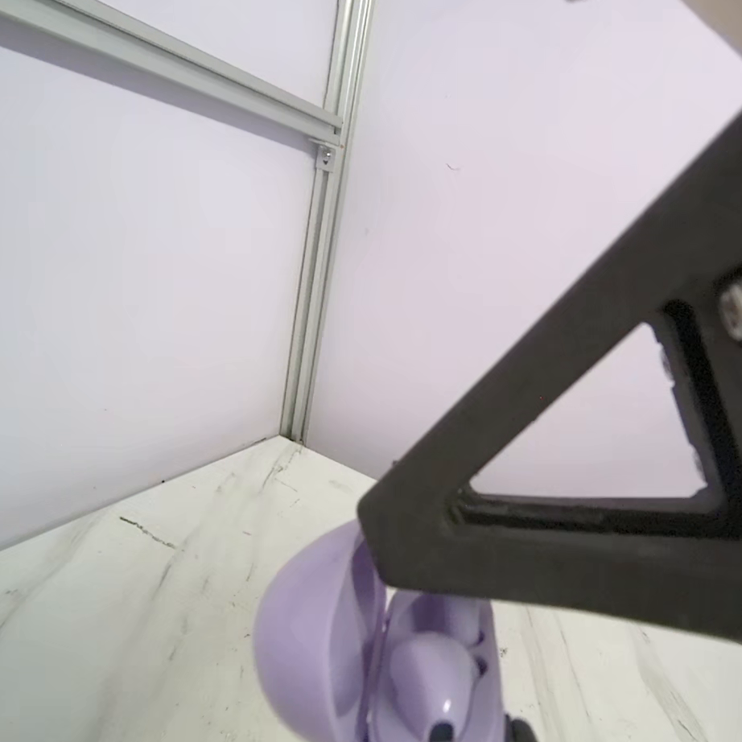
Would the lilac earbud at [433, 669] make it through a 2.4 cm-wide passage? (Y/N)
Y
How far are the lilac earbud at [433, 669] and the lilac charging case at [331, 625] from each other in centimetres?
Best guess: 1.6 cm.
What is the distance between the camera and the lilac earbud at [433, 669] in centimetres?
About 7.8 cm.
